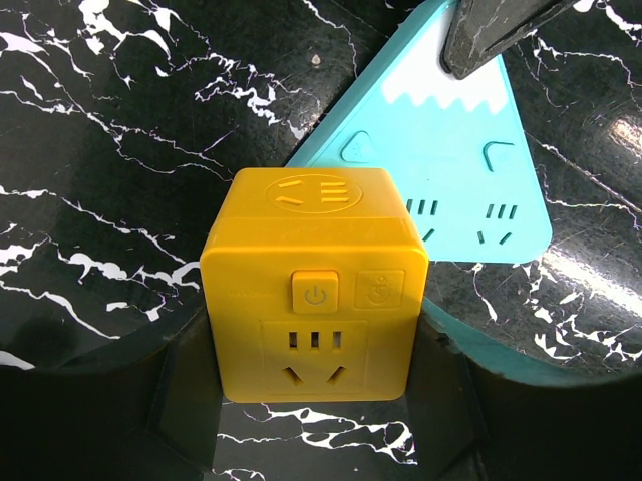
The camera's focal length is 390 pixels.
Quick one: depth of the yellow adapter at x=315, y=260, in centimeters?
~9.7cm.
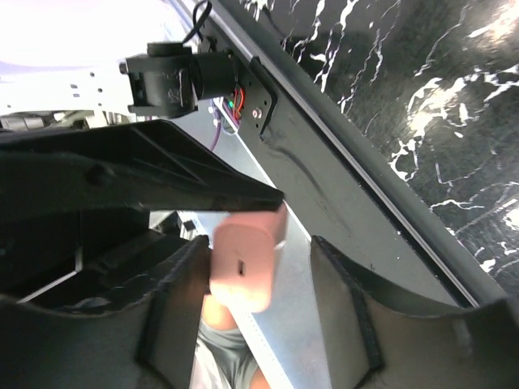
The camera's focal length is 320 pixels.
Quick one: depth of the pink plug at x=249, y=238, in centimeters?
~13.3cm.
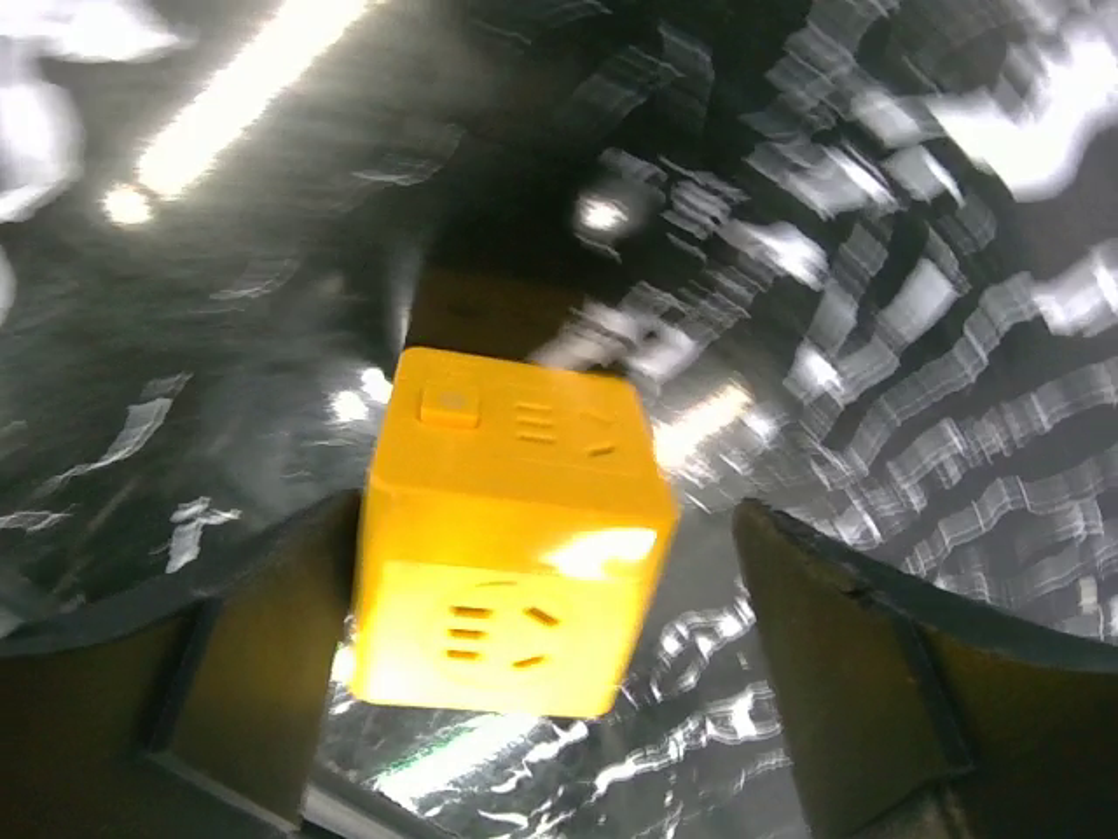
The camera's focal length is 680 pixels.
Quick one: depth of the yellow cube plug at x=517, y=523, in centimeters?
~11.8cm.
